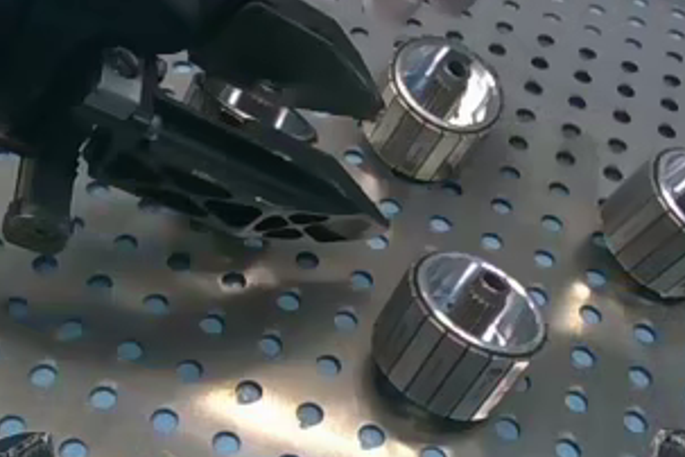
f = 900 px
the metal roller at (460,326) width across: 3.8 centimeters
